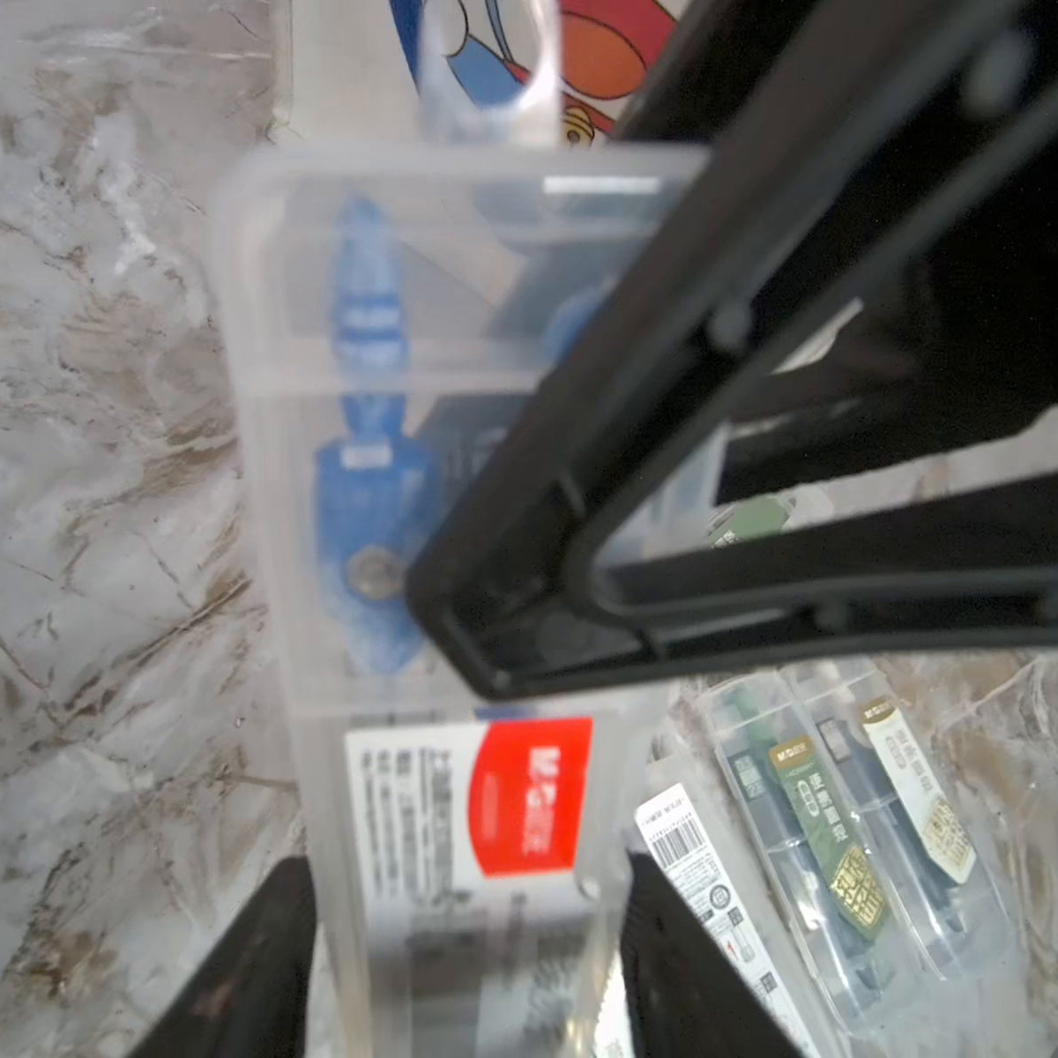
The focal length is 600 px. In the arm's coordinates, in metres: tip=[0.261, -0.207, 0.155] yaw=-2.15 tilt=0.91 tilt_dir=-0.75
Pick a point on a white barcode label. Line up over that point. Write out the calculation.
White barcode label: pixel (667, 821)
Going straight down, the gripper lands at: (473, 888)
Offset right in the image ≈ 0.109 m
Offset up in the image ≈ 0.012 m
Image right, in the arm's axes = (cos(yaw), sin(yaw)) = (cos(-2.15), sin(-2.15)) = (-0.547, -0.837)
Image up, in the arm's axes = (-sin(yaw), cos(yaw)) = (0.837, -0.547)
Move = offset right × image right + offset up × image up = 0.109 × (-0.547, -0.837) + 0.012 × (0.837, -0.547) = (-0.050, -0.098) m
New position = tip + move = (0.261, -0.207) + (-0.050, -0.098) = (0.211, -0.305) m
Distance to move = √((-0.050)² + (-0.098)²) = 0.110 m
Lined up already (within 0.02 m)? 0.110 ≥ 0.02, so no
